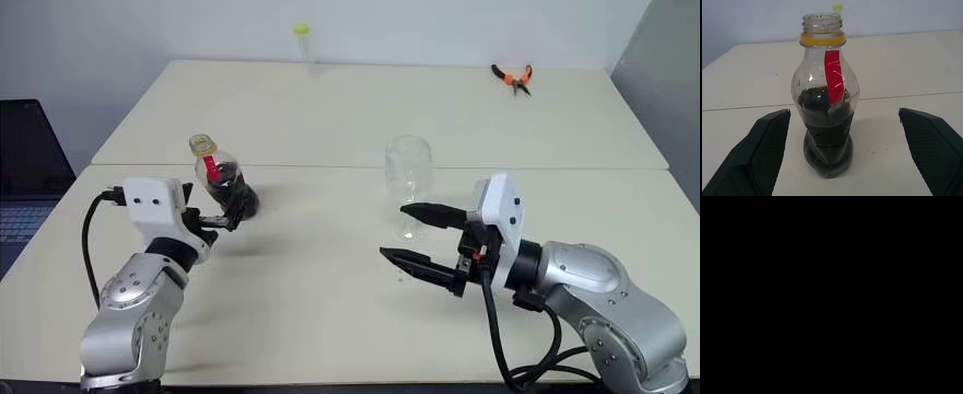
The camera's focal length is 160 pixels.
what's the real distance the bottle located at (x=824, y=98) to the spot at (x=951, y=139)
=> Roughly 3.1 in
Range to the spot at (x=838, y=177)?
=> Roughly 6.9 in
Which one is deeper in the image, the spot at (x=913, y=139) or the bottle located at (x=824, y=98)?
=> The bottle located at (x=824, y=98)
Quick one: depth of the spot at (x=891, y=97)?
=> Roughly 11.3 in
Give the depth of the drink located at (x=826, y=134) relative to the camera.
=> Roughly 5.4 in
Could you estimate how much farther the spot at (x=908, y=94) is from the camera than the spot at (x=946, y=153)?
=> Roughly 9.1 in
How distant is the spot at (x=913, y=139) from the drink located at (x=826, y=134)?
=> Roughly 2.8 in
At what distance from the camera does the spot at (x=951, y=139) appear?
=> Roughly 2.5 in
